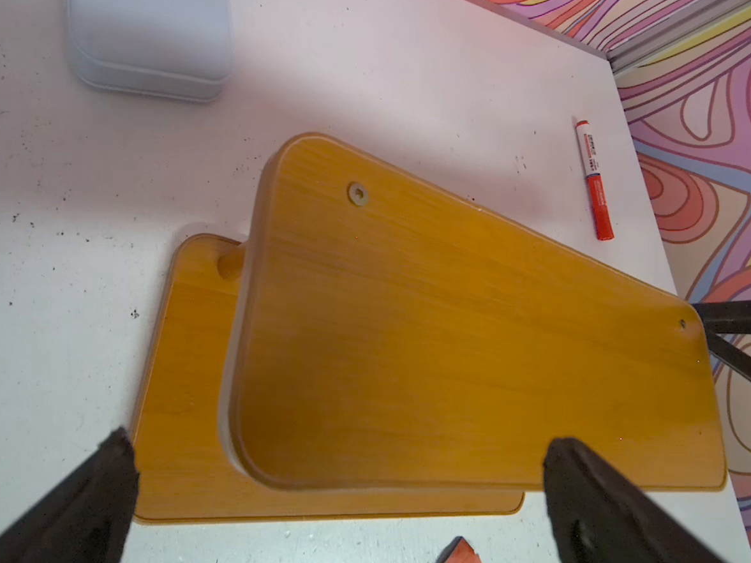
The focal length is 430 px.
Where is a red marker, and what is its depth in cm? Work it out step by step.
Location: (582, 126)
Opposite edges: (582, 121), (606, 240)
Apparent size = sqrt((606 - 582)^2 + (240 - 121)^2) = 121 px
Physical size: about 14.5 cm
Distance = focal length * physical size / apparent size = 430 * 14.5 / 121 = 51.5 cm
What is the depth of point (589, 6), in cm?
58.9
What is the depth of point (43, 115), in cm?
22.5
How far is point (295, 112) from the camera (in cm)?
31.6
